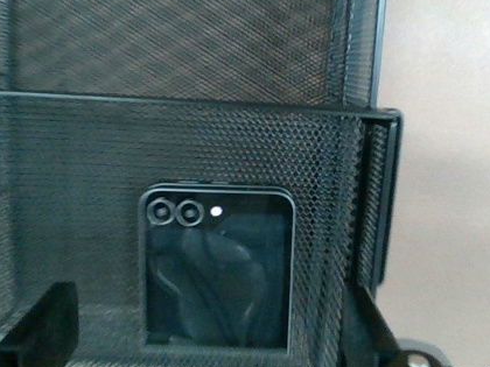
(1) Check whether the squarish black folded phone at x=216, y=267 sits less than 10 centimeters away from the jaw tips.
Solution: Yes.
